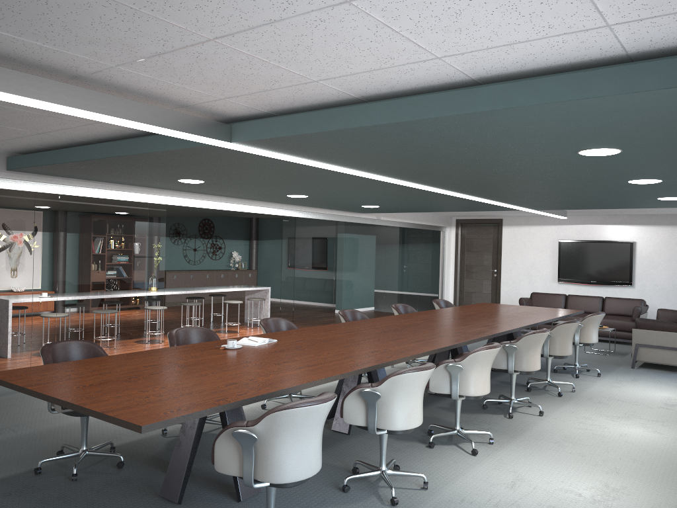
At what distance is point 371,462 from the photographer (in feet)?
12.8

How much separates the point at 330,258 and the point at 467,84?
6.70m

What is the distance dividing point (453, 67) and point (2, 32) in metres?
1.78

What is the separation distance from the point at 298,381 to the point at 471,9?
1.99 m

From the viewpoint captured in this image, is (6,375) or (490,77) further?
(6,375)

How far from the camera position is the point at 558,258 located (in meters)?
11.2

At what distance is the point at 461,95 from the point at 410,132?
475 mm

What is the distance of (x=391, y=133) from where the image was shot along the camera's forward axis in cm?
312

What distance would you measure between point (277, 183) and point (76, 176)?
6.27 ft

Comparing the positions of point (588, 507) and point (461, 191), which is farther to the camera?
point (461, 191)

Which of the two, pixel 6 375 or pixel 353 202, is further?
pixel 353 202

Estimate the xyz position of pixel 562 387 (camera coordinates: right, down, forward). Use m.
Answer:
(2.41, 1.43, 6.30)

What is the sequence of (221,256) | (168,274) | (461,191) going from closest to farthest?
(461,191) → (168,274) → (221,256)

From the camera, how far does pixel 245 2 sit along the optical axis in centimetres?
189

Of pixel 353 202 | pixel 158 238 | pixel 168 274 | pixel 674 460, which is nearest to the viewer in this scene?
pixel 674 460

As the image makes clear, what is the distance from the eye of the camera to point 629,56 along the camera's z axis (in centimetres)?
229

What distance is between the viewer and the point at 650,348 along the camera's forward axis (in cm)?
742

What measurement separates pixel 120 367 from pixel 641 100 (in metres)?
2.91

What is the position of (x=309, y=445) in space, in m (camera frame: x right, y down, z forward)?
(-0.13, 0.84, 2.56)

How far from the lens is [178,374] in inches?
125

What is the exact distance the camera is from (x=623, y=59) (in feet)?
7.64

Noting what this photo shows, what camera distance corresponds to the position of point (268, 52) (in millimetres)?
2368

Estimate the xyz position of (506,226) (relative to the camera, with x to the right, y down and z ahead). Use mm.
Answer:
(3424, -560, 11977)
